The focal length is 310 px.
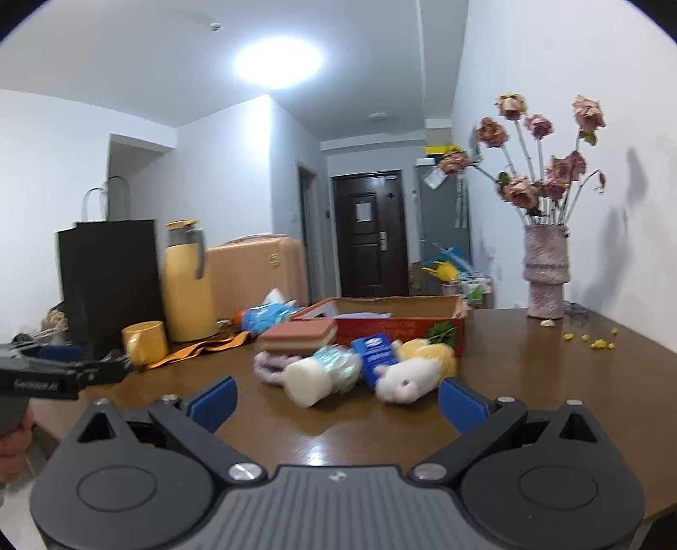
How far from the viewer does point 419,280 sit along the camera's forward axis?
4.252 metres

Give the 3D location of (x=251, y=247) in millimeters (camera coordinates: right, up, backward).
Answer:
(-245, 162, -842)

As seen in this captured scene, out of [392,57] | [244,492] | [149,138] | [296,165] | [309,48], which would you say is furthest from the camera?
[296,165]

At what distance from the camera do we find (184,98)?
8.123 ft

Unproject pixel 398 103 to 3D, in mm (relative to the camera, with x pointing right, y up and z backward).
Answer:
(717, 2489, -3245)

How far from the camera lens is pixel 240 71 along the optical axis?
2239 mm

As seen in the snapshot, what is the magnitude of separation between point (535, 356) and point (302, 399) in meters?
0.397

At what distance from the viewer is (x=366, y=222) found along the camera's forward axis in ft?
16.376

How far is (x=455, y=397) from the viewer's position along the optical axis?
11.4cm

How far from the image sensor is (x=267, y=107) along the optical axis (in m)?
2.829

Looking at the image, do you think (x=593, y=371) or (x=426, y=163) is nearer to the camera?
(x=593, y=371)

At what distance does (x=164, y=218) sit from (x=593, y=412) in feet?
13.551

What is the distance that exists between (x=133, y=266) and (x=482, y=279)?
2.174 metres

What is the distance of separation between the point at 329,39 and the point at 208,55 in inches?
40.54

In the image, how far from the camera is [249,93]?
271.0 cm

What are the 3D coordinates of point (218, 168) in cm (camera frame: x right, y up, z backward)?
(-134.1, 152.1, -307.0)

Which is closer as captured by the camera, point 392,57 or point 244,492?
point 244,492

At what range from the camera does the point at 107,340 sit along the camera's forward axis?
548mm

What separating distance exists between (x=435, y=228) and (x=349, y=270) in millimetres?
2267

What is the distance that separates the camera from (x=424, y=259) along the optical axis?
3.243 m

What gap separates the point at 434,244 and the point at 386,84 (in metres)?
1.852

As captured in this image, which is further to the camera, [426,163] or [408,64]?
[426,163]

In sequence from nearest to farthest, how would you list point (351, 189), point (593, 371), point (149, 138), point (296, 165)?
1. point (593, 371)
2. point (149, 138)
3. point (296, 165)
4. point (351, 189)
